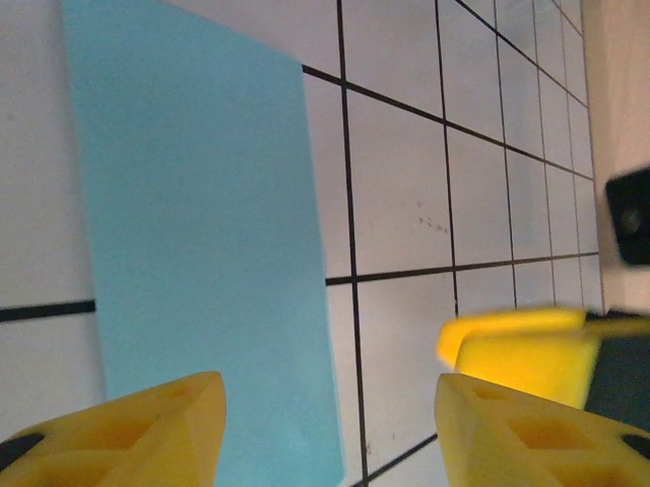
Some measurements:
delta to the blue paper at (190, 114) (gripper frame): Left by 5cm / up by 5cm / forward by 8cm.
